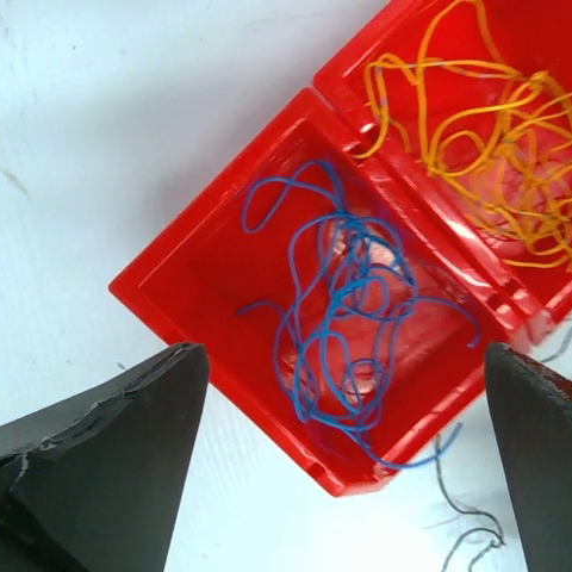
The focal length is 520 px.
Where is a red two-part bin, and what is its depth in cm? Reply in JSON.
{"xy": [210, 267], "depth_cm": 29.0}
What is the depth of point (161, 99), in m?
0.28
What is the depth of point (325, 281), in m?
0.30
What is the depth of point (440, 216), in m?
0.22
